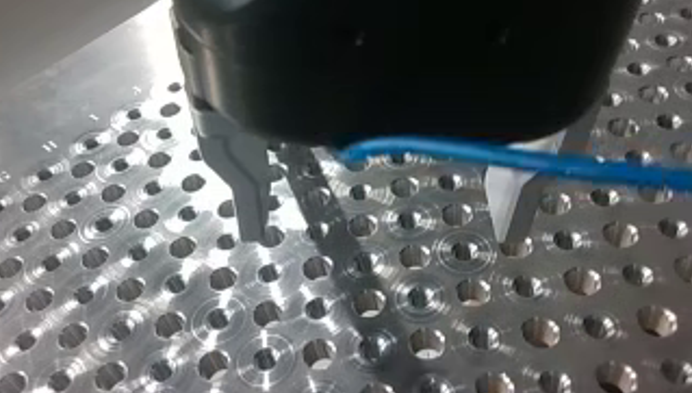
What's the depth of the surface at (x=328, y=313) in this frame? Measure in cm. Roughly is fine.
18 cm

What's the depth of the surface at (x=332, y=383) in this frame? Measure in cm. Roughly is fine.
17 cm

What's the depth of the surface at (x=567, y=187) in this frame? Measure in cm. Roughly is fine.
20 cm

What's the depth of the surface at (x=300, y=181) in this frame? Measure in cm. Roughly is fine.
22 cm

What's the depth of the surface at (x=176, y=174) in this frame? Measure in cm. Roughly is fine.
23 cm

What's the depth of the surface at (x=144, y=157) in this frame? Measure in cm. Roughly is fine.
24 cm

